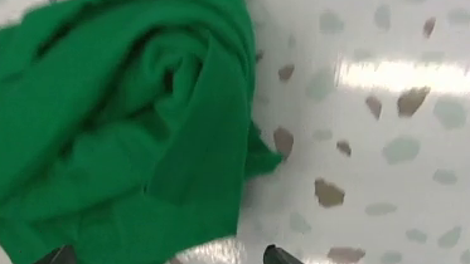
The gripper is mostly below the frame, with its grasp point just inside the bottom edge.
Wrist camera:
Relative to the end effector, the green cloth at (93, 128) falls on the left.
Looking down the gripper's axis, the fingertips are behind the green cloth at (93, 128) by 5.6 in.
